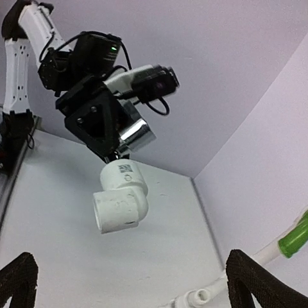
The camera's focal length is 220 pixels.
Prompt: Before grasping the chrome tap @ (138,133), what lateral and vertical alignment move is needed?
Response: 4 mm to the right; 8 mm up

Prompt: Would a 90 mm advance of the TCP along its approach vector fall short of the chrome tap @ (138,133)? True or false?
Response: True

